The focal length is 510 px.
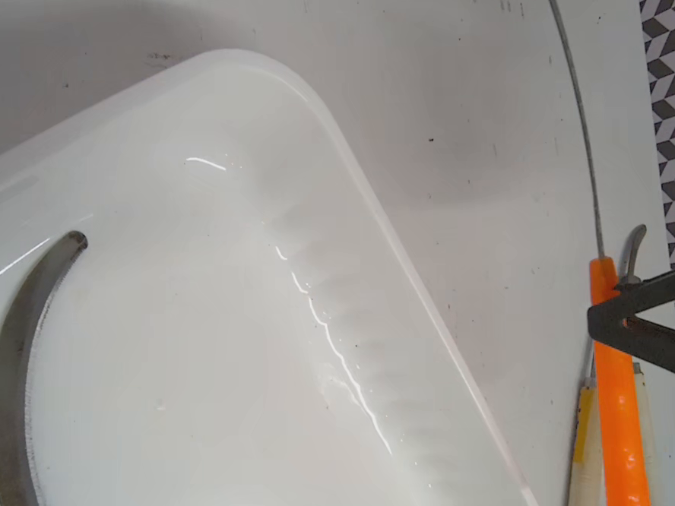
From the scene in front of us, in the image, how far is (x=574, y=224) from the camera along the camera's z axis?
0.54 metres

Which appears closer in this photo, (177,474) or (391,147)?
(177,474)

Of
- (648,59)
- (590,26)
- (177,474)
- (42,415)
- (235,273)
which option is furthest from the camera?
(648,59)

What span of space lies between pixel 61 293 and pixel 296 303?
0.13m

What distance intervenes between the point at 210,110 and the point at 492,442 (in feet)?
0.73

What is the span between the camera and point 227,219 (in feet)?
0.93

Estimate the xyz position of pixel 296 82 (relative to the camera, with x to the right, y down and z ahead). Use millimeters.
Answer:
(-19, -69, 228)

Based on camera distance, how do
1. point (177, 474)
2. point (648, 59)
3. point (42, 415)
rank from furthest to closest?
point (648, 59)
point (177, 474)
point (42, 415)

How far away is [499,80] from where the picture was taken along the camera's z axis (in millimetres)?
480

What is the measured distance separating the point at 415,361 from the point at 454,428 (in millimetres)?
47

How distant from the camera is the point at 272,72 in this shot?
0.22 m

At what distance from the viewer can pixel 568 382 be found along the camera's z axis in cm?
49.8

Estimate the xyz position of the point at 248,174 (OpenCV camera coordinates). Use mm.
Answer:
(-50, -40, 284)

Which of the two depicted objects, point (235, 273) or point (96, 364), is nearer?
point (96, 364)

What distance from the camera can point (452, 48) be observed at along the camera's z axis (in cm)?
43.9

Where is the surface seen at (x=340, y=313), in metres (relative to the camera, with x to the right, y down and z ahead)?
(0.001, 0.035, 0.309)

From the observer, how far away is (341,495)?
31.0 centimetres

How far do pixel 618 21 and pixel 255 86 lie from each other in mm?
549

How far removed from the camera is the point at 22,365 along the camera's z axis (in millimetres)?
204

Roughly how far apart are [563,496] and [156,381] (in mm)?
390

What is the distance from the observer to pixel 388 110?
14.98 inches

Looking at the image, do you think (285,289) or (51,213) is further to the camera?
(285,289)

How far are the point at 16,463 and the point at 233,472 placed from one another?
109 mm
